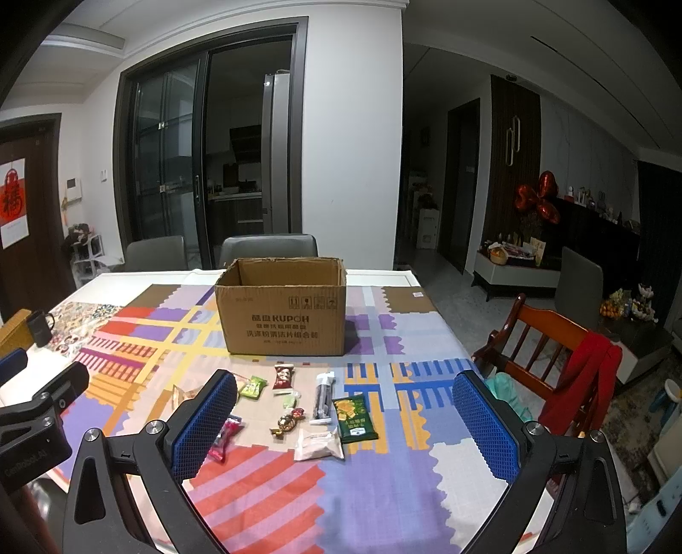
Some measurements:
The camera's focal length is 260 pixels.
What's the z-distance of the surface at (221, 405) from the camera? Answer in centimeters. That's 9cm.
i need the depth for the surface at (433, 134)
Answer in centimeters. It's roughly 334cm from the lens.
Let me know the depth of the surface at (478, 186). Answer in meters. Close to 2.39m.
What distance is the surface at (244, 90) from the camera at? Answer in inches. Estimated at 104in.
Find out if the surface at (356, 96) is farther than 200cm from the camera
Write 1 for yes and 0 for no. 0
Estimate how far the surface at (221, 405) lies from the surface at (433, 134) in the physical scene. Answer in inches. Straight line: 170in.
